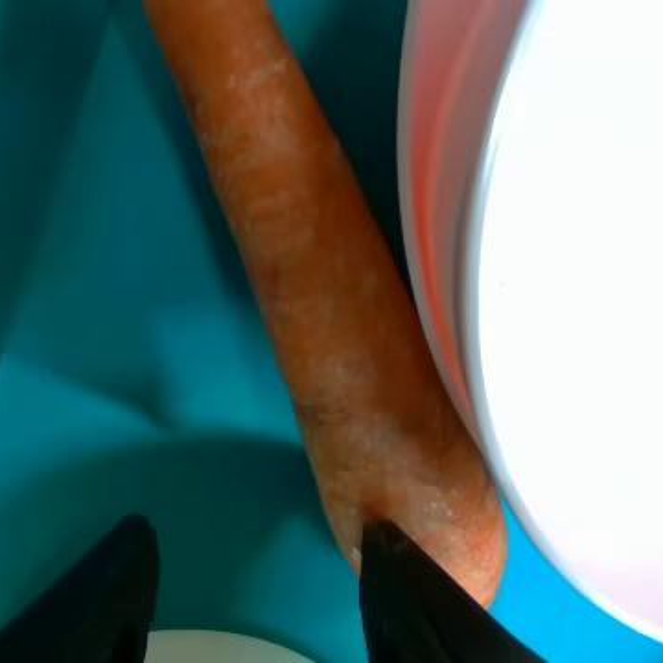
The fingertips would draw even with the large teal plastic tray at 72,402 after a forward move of 0.02 metres.
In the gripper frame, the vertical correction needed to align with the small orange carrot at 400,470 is 0.01 metres up.
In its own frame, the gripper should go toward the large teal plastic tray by 0.03 metres left and 0.01 metres up.
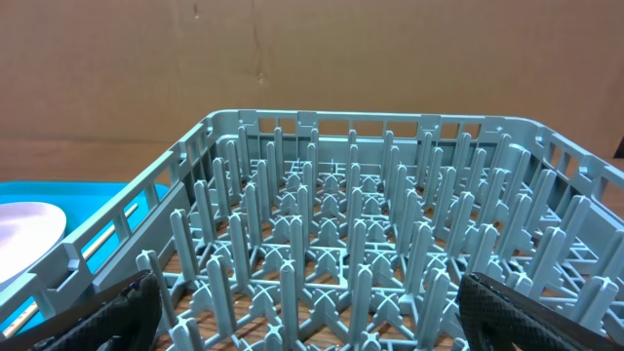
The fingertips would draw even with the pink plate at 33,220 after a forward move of 0.25 metres.
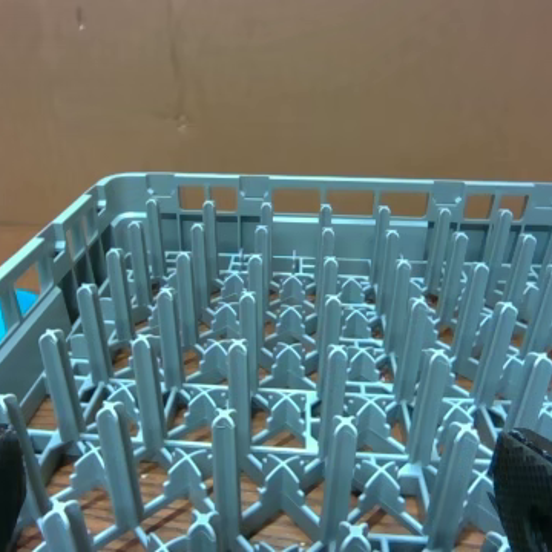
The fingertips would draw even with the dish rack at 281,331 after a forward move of 0.28 metres.
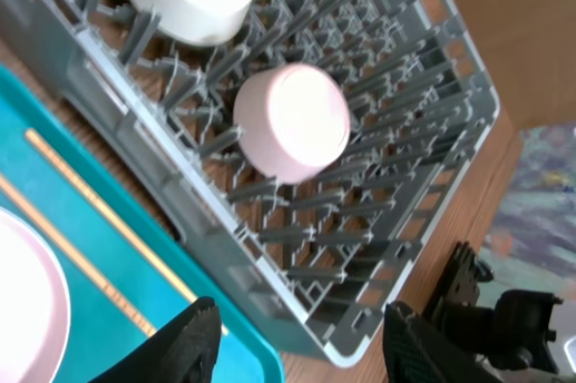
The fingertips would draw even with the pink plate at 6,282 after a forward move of 0.12 metres.
